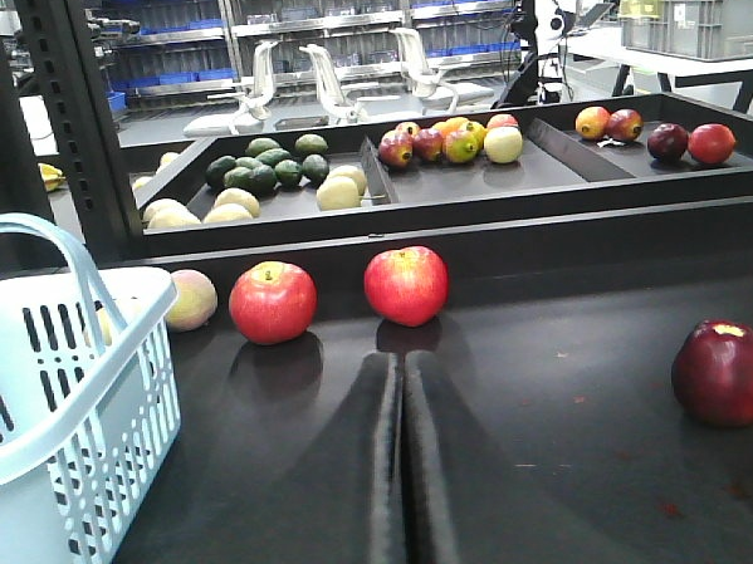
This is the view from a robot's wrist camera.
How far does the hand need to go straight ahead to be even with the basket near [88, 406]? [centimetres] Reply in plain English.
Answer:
To be level with the basket near [88, 406], the gripper must still advance 22.4 centimetres.
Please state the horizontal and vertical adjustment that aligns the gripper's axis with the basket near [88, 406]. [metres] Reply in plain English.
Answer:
The in-plane displacement from the gripper axis to the basket near [88, 406] amounts to 0.187 metres to the left and 0.160 metres down.
